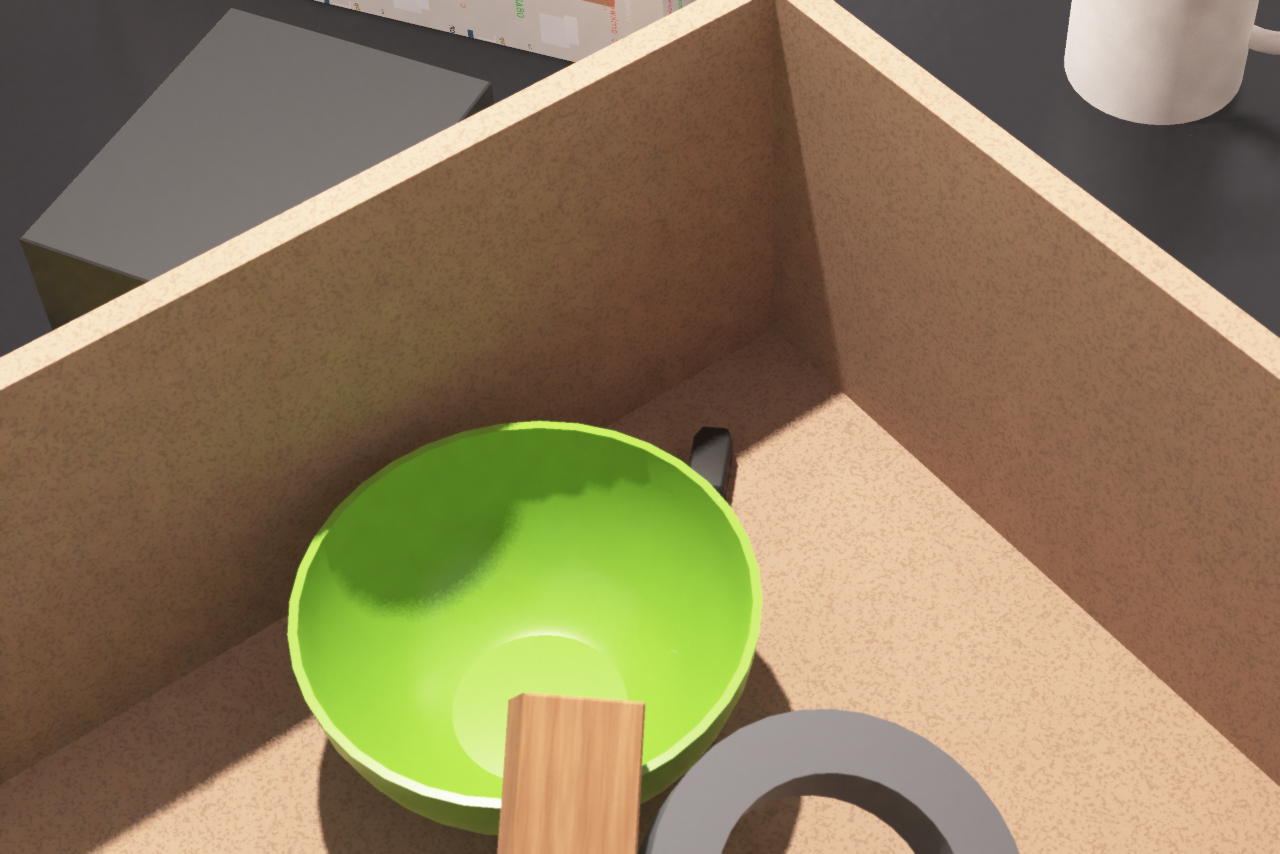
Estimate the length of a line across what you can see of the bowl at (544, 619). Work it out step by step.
Physical size ~ 15.0 cm
Edge pixels: (295, 674), (758, 573)
Size in the image = sqrt((758 - 295)**2 + (674 - 573)**2) = 474 px
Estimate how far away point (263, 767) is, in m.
0.745
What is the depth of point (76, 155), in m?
0.955
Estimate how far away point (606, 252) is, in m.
0.771
